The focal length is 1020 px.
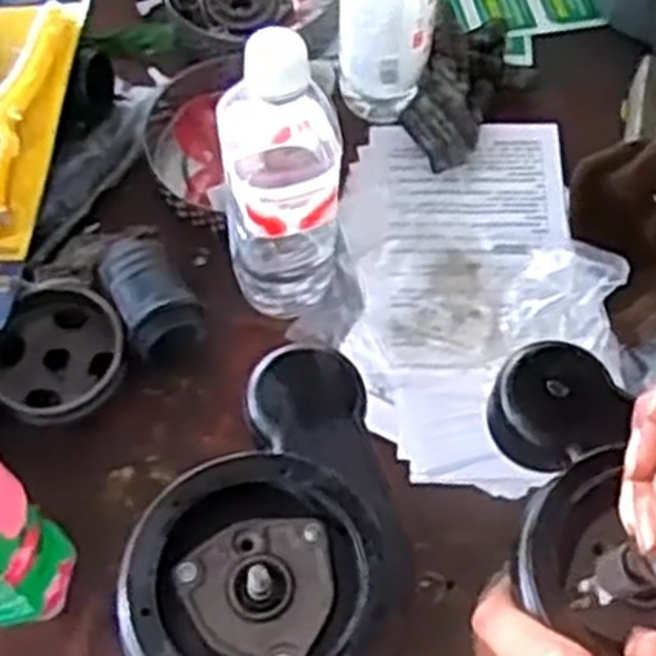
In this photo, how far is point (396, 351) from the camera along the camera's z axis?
66.3cm

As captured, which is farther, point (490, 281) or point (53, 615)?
point (490, 281)

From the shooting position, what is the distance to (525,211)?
0.714 m

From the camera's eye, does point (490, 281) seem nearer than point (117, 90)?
Yes

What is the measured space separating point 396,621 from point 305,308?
29.6cm

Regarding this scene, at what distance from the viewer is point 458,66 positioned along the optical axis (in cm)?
72.7

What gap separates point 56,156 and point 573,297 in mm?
360

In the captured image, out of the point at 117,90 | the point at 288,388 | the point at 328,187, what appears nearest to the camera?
the point at 288,388

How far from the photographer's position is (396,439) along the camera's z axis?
0.648 metres

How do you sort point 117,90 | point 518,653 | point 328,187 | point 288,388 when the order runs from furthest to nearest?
point 117,90 > point 328,187 > point 288,388 > point 518,653

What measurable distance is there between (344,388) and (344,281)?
0.241m

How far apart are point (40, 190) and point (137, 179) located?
0.085 m

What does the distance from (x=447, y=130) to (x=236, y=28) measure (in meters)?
0.189

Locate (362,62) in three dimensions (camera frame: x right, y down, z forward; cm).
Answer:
(2.4, -18.4, 71.1)

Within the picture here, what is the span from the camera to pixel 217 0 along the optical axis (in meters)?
0.809

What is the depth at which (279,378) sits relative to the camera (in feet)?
1.552

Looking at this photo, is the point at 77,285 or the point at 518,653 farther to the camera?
the point at 77,285

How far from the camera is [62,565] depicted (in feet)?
1.923

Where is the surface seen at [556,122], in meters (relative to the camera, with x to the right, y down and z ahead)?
(0.170, -0.152, 0.755)

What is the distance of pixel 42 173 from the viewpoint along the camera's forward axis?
2.291ft

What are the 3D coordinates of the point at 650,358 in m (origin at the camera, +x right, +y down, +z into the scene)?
(0.207, 0.019, 0.645)

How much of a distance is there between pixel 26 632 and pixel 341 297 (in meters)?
0.286

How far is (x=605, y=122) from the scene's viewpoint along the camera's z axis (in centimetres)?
76.5
